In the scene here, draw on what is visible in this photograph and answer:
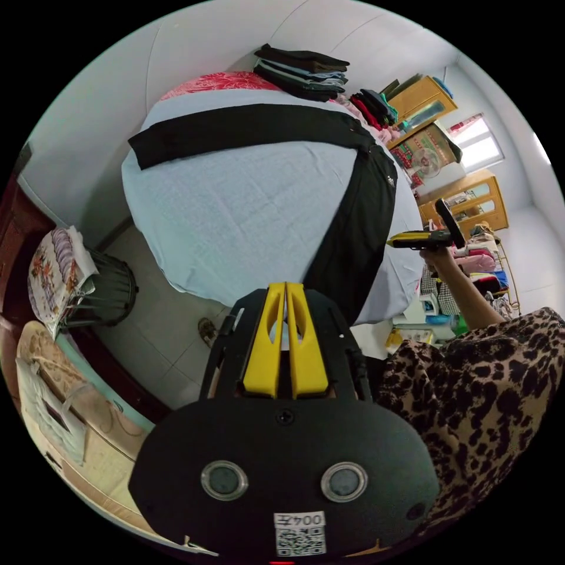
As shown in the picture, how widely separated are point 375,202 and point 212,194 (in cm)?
46.1

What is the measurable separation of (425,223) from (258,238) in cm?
325.0

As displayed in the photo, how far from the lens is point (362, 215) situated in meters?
0.38

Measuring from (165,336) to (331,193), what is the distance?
1.00 meters

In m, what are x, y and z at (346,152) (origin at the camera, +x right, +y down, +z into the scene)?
(0.210, -0.455, 0.425)

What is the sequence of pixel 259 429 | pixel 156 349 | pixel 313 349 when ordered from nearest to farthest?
pixel 259 429 < pixel 313 349 < pixel 156 349

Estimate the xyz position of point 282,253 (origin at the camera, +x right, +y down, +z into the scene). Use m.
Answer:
(-0.003, -0.057, 0.270)

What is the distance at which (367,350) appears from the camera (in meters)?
1.45

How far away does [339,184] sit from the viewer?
36.8 cm

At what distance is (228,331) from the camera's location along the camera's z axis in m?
0.08

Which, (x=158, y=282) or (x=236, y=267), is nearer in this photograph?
(x=236, y=267)

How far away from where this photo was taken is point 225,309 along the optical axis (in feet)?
3.07

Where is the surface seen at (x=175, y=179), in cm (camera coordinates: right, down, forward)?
(-17.8, -17.6, 20.1)

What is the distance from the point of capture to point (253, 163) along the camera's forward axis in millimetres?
268

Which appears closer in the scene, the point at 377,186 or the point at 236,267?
the point at 236,267

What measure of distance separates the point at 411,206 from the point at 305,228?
717mm

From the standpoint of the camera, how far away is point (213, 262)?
0.24m

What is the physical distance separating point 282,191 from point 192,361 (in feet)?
3.08

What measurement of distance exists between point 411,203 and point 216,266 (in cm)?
93.0

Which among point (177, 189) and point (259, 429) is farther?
point (177, 189)

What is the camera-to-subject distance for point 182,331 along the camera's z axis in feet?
2.62

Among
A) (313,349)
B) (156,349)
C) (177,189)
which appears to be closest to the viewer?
(313,349)

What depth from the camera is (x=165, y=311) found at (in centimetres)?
77.2
